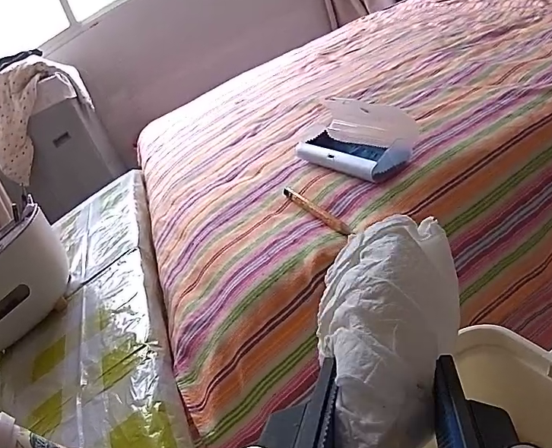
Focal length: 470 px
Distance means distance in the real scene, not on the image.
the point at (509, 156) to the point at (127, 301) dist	17 in
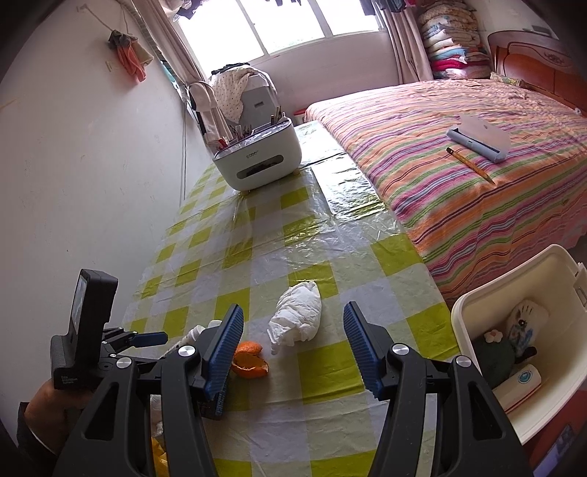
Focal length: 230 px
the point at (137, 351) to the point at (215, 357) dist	14 in
